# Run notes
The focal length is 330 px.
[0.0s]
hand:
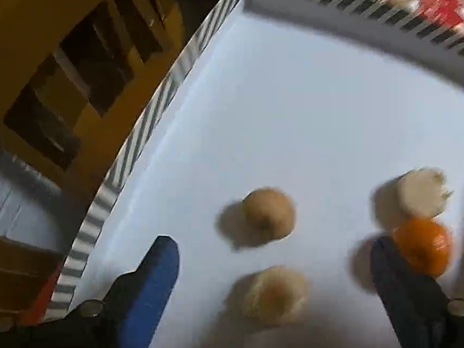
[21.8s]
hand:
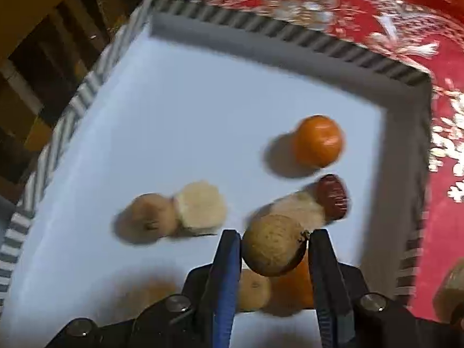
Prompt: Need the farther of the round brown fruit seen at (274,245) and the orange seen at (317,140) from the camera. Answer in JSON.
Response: {"result": "orange"}

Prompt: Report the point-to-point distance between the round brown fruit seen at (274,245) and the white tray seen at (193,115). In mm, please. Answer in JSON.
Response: {"result_mm": 136}

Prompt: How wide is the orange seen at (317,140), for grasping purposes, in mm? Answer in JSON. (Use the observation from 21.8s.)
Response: {"result_mm": 33}

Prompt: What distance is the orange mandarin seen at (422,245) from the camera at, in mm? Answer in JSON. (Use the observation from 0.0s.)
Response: {"result_mm": 148}

